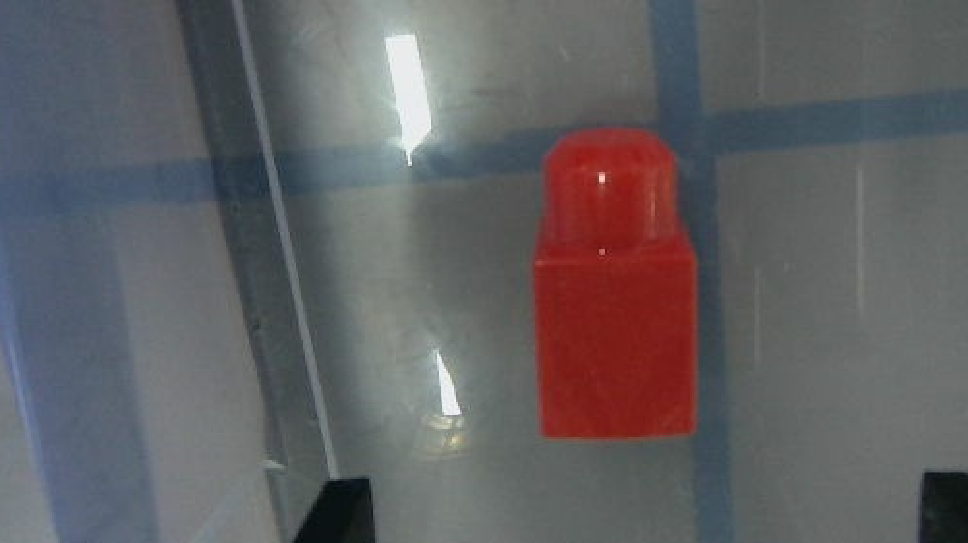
Please, the length of the red block at 615,257? Answer: 2.4 inches
Does the red block at 615,257 have a width larger than 0.63 inches? Write 1 for yes and 0 for no. Answer: 1
